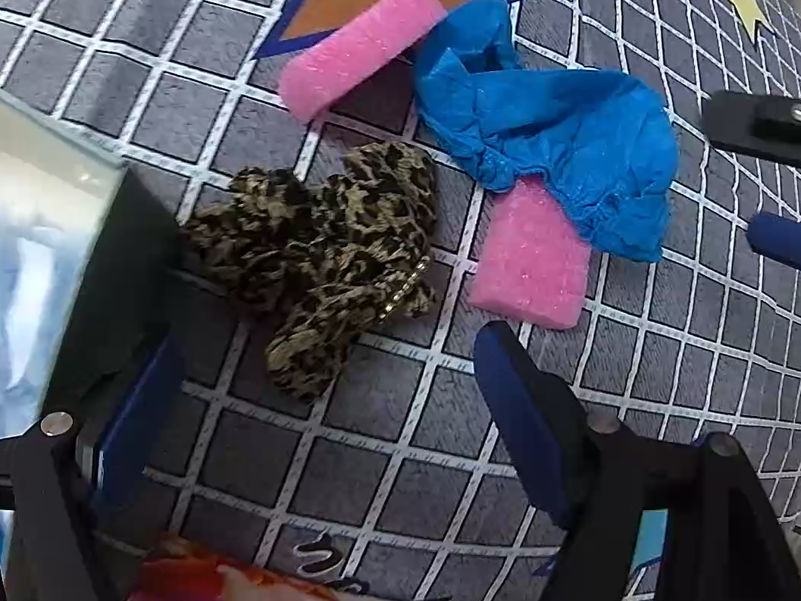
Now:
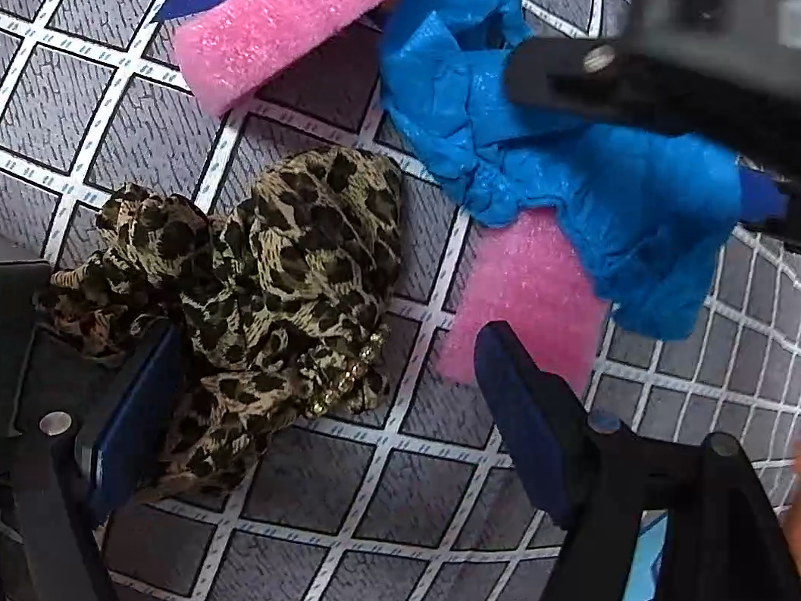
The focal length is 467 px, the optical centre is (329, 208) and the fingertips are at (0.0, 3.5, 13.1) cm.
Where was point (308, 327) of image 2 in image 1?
[379, 255]
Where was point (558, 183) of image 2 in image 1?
[542, 156]
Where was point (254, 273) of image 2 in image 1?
[342, 220]
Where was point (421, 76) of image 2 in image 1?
[442, 91]
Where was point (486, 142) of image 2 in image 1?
[489, 133]
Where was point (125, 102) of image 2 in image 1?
[237, 114]
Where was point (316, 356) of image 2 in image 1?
[385, 275]
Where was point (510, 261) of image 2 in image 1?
[512, 214]
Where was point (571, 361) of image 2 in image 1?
[565, 291]
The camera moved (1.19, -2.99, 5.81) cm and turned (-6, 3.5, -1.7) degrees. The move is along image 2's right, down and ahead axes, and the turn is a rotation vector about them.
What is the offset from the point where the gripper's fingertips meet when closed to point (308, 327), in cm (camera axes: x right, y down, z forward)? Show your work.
Match in image 1: (379, 255)
Lens distortion: small
Without the rotation = (379, 255) rotated by (6, -3.5, 1.7) degrees = (349, 207)
Disparity in y = 207 − 327 = -120 px
Pixels from centre = 207 − 208 = -1 px
Depth = (focal length × move down − pixels from centre × move ahead) / disparity = (467 × (-2.99) − (-1) × 5.81) / (-120) = (-1396.33 − (-5.81)) / (-120) = -1390.52 / (-120) = 11.6 cm
Right of the camera = (x − centre x) × depth / focal length = (308 − 329) × 11.6 / 467 = -0.5 cm
Down from the camera = (y − centre y) × depth / focal length = (327 − 208) × 11.6 / 467 = 3.0 cm
Offset = (right, down, depth) − fingertips = (-0.5, 3.0, 11.6) − (0.0, 3.5, 13.1) = (-0.5, -0.5, -1.5) cm
Between the fingers? yes
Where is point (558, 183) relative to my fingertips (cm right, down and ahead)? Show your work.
Match in image 1: (542, 156)
Lens distortion: noticeable, but triangulation still works here
Without the rotation = (542, 156) rotated by (6, -3.5, 1.7) degrees = (514, 114)
Disparity in y = 114 − 183 = -69 px
Pixels from centre = 114 − 208 = -94 px
Depth = (focal length × move down − pixels from centre × move ahead) / disparity = (467 × (-2.99) − (-94) × 5.81) / (-69) = (-1396.33 − (-546.14)) / (-69) = -850.19 / (-69) = 12.3 cm
Right of the camera ≈ 6.5 cm
Down from the camera ≈ -0.7 cm
Offset = (right, down, depth) − fingertips = (6.5, -0.7, 12.3) − (0.0, 3.5, 13.1) = (6.5, -4.2, -0.8) cm
Between the fingers? no
